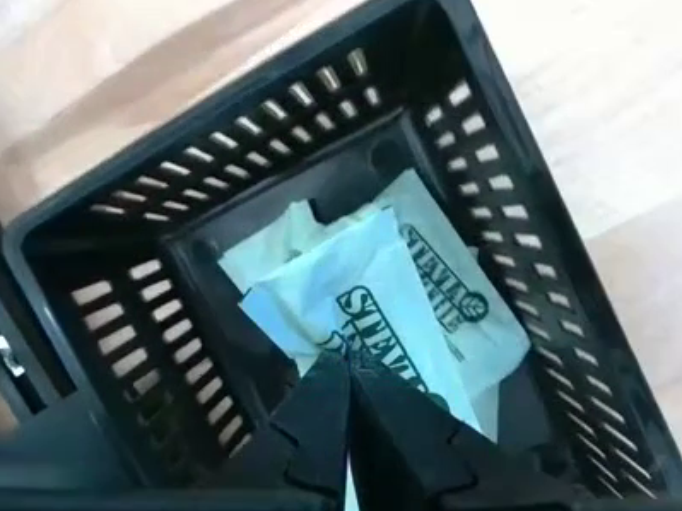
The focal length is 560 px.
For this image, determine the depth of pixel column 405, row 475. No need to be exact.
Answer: 0.07 m or so.
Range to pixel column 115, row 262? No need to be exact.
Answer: Close to 0.15 m.
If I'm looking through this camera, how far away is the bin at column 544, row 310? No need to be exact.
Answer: Depth: 0.14 m.
